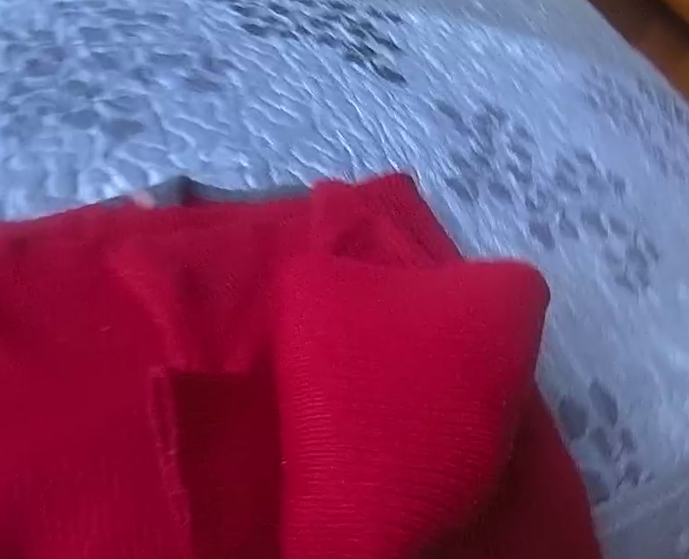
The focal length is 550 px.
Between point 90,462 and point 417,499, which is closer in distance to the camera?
point 417,499

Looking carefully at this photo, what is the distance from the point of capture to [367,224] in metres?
0.260

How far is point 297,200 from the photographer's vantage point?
272 millimetres

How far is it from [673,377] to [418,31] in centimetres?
38.6

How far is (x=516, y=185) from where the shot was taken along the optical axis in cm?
39.2

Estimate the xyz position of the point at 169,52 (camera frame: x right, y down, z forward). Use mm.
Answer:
(-112, -169, 354)

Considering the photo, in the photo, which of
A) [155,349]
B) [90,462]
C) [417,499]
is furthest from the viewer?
[155,349]

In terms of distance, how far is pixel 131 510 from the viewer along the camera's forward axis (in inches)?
5.46

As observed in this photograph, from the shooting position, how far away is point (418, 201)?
0.943 feet

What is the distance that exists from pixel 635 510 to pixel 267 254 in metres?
0.232

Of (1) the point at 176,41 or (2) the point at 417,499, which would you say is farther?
(1) the point at 176,41

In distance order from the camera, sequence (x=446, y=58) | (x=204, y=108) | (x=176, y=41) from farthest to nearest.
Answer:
(x=446, y=58) > (x=176, y=41) > (x=204, y=108)

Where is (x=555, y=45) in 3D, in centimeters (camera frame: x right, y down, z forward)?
(28.8, -32.1, 63.8)

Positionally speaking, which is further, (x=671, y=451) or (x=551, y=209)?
(x=551, y=209)

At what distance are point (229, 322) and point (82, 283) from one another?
6.1cm

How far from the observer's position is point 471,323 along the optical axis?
0.514 ft

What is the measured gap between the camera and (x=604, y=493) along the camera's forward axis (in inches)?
9.68

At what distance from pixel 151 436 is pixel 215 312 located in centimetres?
5.7

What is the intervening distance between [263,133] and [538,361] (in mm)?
204

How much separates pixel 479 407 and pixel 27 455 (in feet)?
0.427

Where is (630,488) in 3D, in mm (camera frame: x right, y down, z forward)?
(163, 99, 254)

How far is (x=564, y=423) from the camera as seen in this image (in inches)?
10.34

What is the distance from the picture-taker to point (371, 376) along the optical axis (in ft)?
0.476
